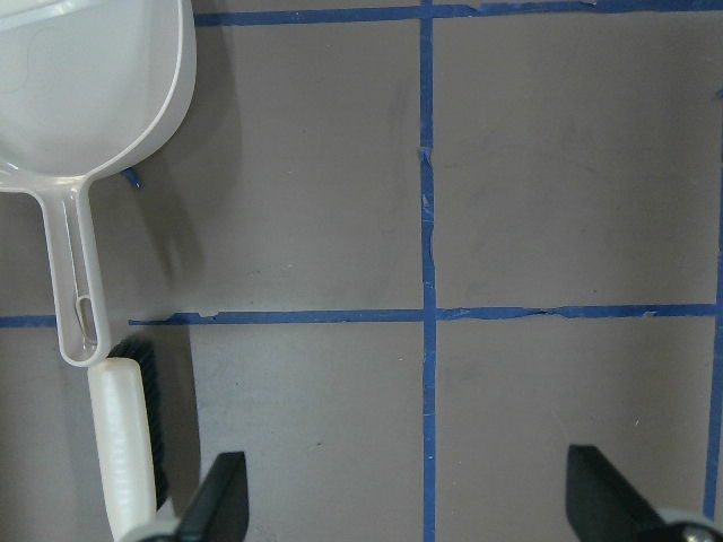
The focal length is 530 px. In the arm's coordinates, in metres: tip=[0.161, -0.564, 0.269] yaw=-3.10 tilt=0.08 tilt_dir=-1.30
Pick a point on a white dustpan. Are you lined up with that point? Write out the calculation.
White dustpan: pixel (98, 72)
Going straight down, the gripper lands at: (385, 329)
Error right in the image ≈ -0.224 m
Error up in the image ≈ 0.211 m
Image right, in the arm's axes = (cos(yaw), sin(yaw)) = (cos(-3.10), sin(-3.10)) = (-0.999, -0.042)
Image up, in the arm's axes = (-sin(yaw), cos(yaw)) = (0.042, -0.999)
Move = error right × image right + error up × image up = -0.224 × (-0.999, -0.042) + 0.211 × (0.042, -0.999) = (0.233, -0.201) m
Goal = tip + move = (0.161, -0.564) + (0.233, -0.201) = (0.394, -0.765) m
Distance to move = √(0.233² + (-0.201)²) = 0.308 m
Lined up (within 0.02 m)? 0.308 ≥ 0.02, so no
